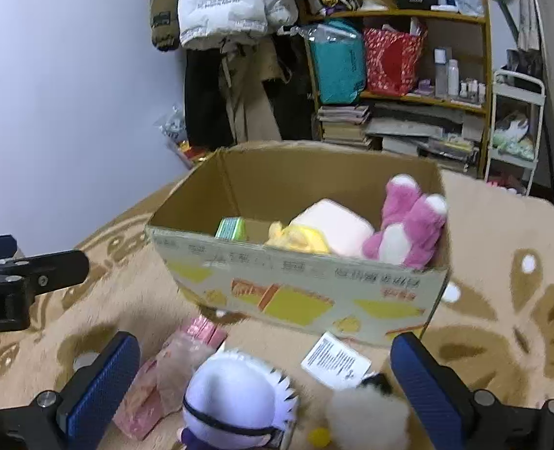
**How far does the spot at pixel (95, 354) lie from the point of view of this shot (centimeters)?**
26.6 cm

**In terms of depth, which comes first from the camera: the spot at pixel (257, 227) or the spot at pixel (230, 347)?**
the spot at pixel (230, 347)

**The spot at pixel (293, 308): how much farther than the spot at pixel (273, 259) (centimeters)?**
3.8 cm

**does the spot at pixel (214, 148) sit further than 85 cm away from the lens
Write 1 for yes and 0 for no.**
1

**How far away from the viewer does the spot at pixel (48, 236) sit (centimeters)?**
98.1 cm

**Give me the direct distance from the spot at pixel (293, 308) to the spot at pixel (230, 347). Measure in centimeters.**
7.7 cm

